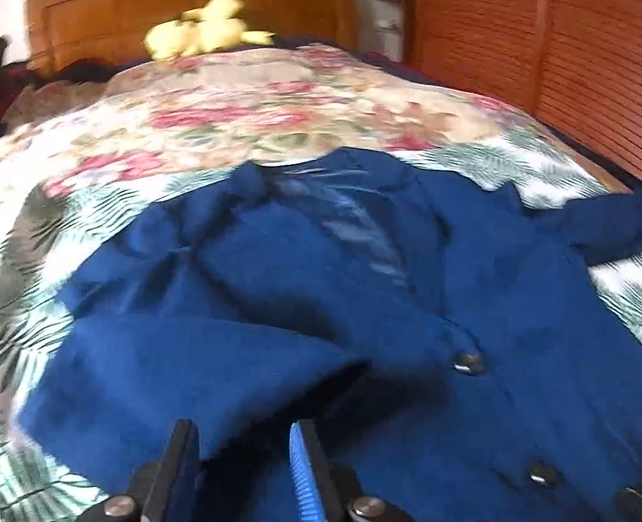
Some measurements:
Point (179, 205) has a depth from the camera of 41.0 centimeters.
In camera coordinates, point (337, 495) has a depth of 7.4 centimeters.
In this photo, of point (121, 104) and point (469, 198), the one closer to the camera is point (469, 198).
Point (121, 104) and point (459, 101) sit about 88.4 centimeters from each other.
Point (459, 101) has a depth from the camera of 84.5 centimeters.
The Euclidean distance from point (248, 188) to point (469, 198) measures 27.1 centimeters.
